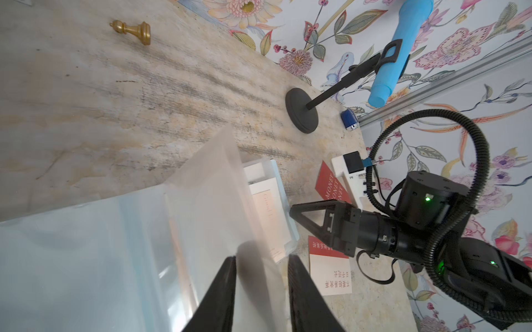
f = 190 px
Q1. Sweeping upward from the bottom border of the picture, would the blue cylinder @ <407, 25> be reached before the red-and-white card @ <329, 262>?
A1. no

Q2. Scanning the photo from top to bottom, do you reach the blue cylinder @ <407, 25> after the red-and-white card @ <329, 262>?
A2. no

